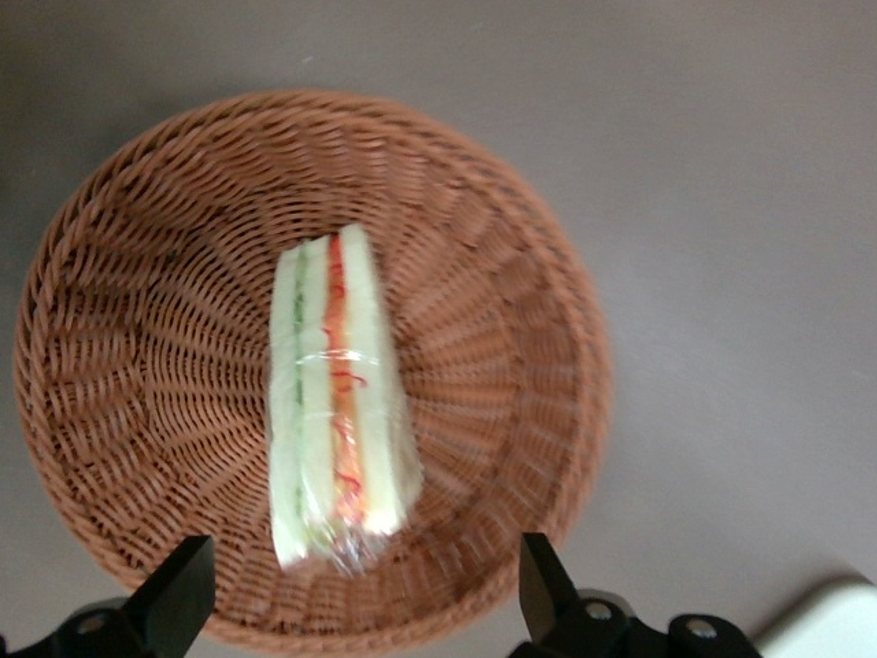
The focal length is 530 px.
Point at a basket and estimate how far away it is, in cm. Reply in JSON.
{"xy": [521, 315], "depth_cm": 28.8}
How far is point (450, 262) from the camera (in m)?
0.293
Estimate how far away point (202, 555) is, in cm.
13.3
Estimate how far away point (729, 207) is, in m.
0.304
